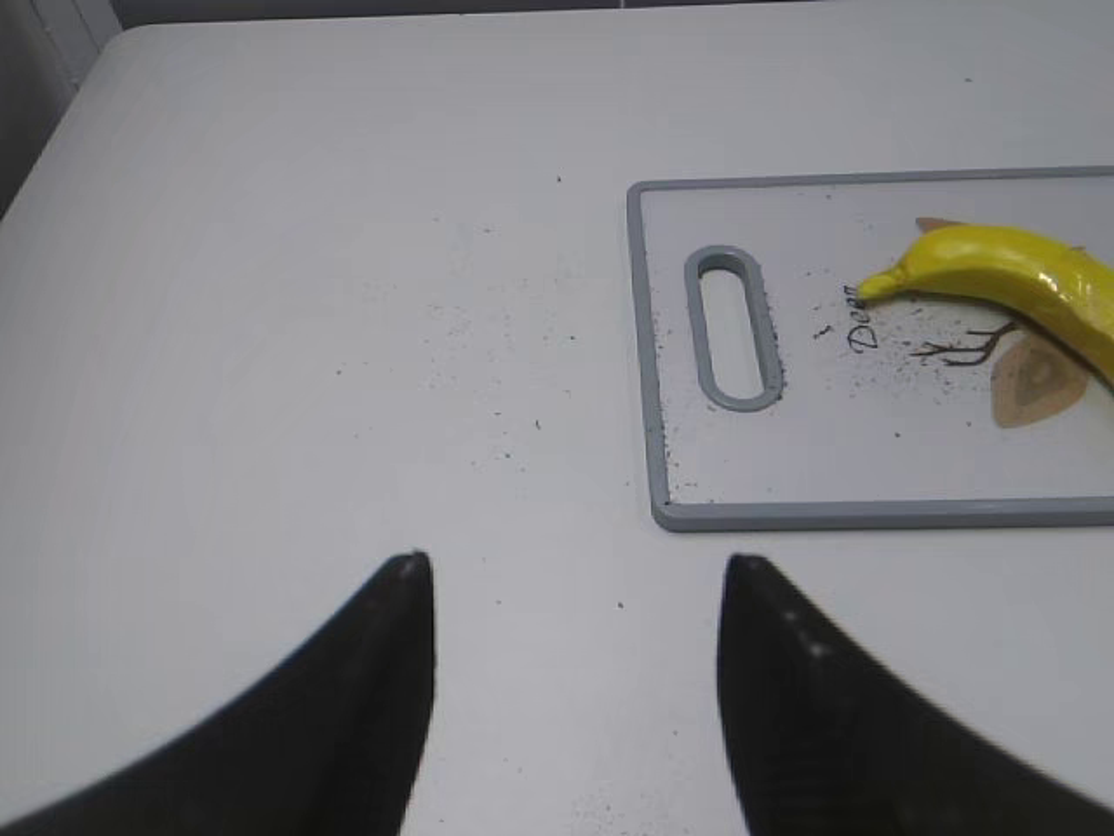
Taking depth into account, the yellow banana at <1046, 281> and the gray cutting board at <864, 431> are 117 mm apart.
